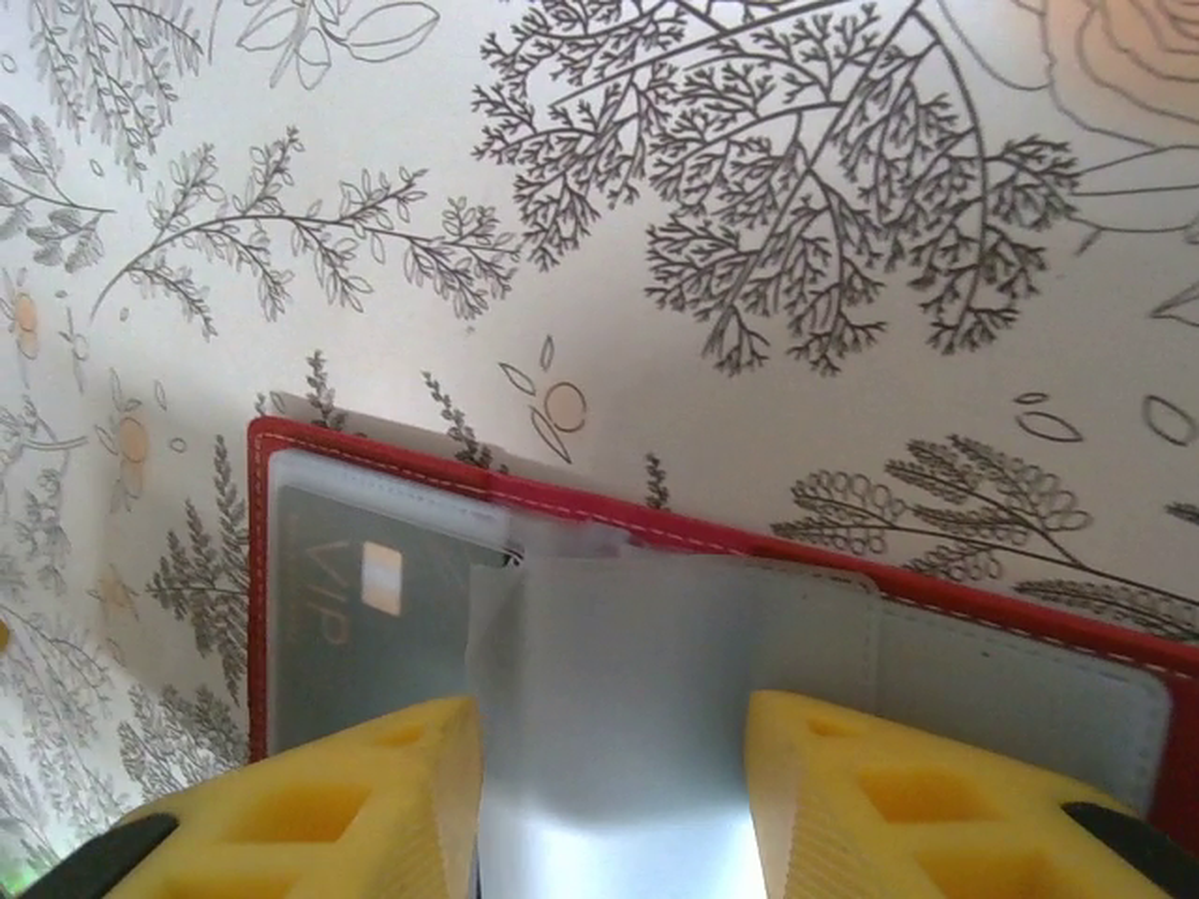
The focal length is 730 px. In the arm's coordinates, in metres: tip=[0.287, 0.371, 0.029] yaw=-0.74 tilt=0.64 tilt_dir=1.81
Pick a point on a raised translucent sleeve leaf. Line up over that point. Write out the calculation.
Raised translucent sleeve leaf: pixel (619, 693)
Where the gripper would land: (649, 699)
Error right in the picture ~ -0.004 m
Error up in the picture ~ 0.000 m
Picture right, in the arm's axes = (cos(yaw), sin(yaw)) = (cos(-0.74), sin(-0.74)) = (0.738, -0.674)
Picture up, in the arm's axes = (-sin(yaw), cos(yaw)) = (0.674, 0.738)
Move = error right * picture right + error up * picture up = -0.004 * (0.738, -0.674) + 0.000 * (0.674, 0.738) = (-0.003, 0.003) m
Target = tip + move = (0.287, 0.371) + (-0.003, 0.003) = (0.284, 0.374) m
Distance to move = sqrt((-0.003)**2 + 0.003**2) = 0.004 m
Already lined up (within 0.02 m)? 0.004 < 0.02, so yes
